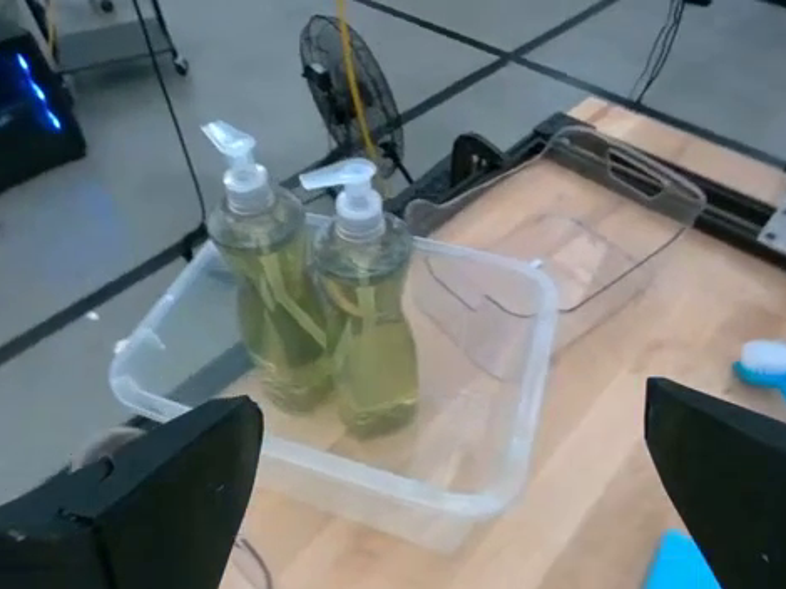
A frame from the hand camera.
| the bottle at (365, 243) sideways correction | 3 centimetres left |
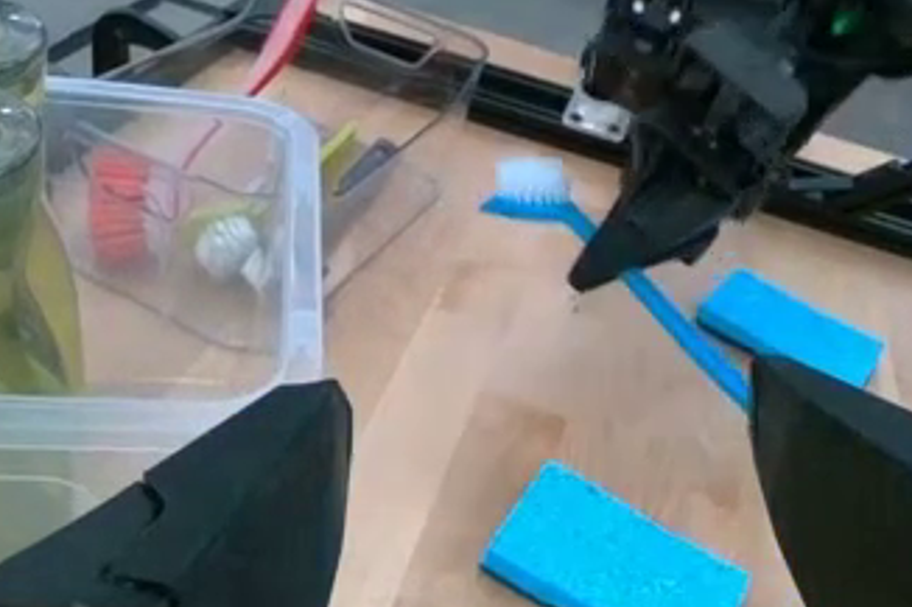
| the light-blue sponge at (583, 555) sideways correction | 4 centimetres right |
